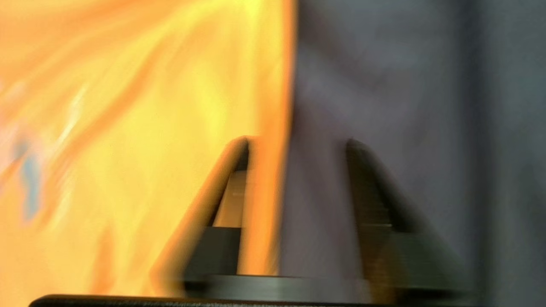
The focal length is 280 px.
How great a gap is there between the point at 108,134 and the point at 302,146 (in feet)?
0.52

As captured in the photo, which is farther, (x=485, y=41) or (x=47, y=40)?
(x=47, y=40)

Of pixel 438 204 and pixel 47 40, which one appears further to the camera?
pixel 47 40

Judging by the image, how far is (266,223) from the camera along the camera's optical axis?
0.19 metres

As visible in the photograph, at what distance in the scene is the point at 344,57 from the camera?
168mm

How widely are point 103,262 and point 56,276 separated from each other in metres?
0.06

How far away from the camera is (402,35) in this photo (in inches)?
6.15

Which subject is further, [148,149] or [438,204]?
[148,149]

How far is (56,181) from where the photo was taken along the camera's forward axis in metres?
0.23

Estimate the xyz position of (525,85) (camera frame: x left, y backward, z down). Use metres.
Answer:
(-0.129, -0.140, -0.036)

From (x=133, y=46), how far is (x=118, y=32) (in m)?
0.02

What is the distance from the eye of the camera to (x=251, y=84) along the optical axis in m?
0.19

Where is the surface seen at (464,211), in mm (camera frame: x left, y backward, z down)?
(-102, -147, 30)

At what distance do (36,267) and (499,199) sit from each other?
353mm

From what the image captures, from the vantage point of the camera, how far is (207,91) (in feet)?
0.66

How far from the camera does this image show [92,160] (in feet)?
0.73

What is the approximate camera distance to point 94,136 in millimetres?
224

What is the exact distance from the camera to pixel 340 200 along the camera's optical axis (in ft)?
0.56

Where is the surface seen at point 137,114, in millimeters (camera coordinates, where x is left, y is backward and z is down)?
(108, -216, -32)

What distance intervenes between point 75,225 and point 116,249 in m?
0.05
